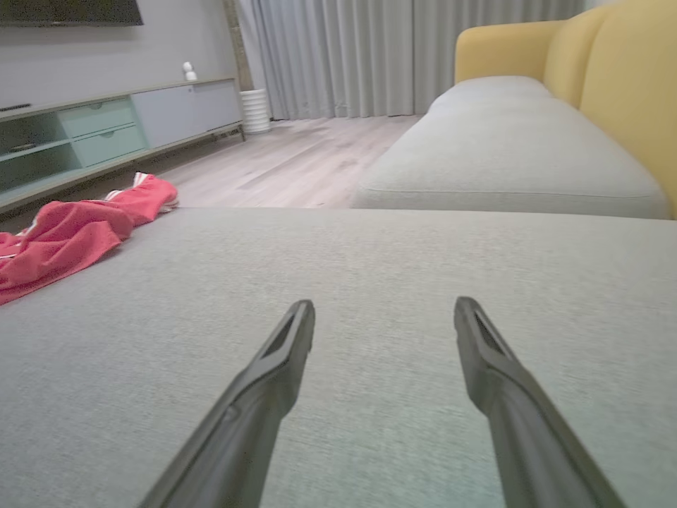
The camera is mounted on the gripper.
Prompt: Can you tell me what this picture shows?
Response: A living room seen from low over a grey cushioned surface, with a crumpled red cloth on the left, a yellow-backed sofa, a low cabinet and grey curtains, and two gripper fingers in front.

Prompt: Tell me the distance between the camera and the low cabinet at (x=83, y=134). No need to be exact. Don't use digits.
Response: Two hundred three centimetres

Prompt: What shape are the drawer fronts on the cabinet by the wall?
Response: Rectangular

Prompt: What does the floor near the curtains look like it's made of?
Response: Wood or wood-look planks

